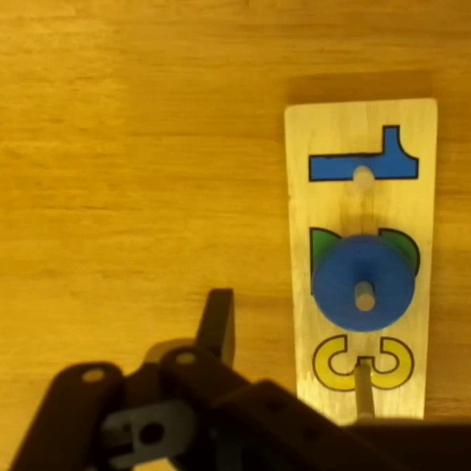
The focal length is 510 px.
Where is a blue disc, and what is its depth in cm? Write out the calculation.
Position in the image: (362, 260)
Opposite edges: (329, 319), (397, 250)
Apparent size = sqrt((397 - 329)^2 + (319 - 250)^2) = 97 px
Physical size: about 3.8 cm
Depth = focal length * physical size / apparent size = 510 * 3.8 / 97 = 20.0 cm
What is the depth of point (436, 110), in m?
0.179
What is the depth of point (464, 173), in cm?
19.3
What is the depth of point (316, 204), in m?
0.194
